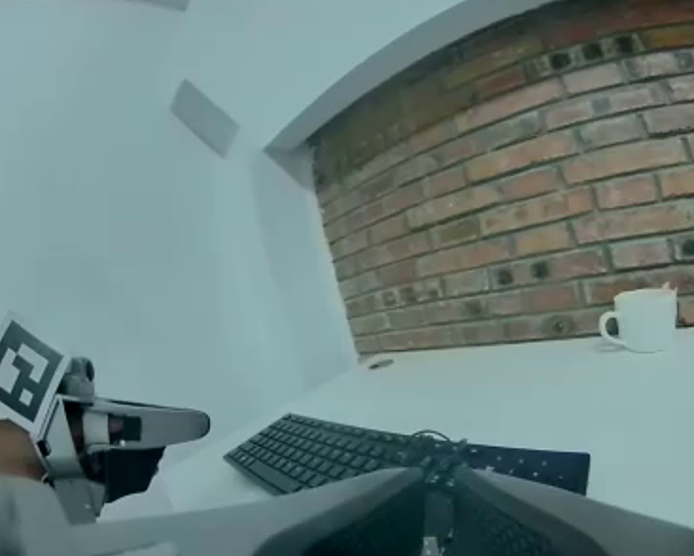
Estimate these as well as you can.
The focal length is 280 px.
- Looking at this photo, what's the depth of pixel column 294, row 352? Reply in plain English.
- The distance between the camera and pixel column 294, row 352 comes out to 78.7 centimetres.
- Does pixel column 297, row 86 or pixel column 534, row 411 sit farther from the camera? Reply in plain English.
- Between pixel column 297, row 86 and pixel column 534, row 411, the one lying at greater depth is pixel column 297, row 86.
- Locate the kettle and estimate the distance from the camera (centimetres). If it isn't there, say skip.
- skip
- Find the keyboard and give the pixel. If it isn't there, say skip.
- column 333, row 447
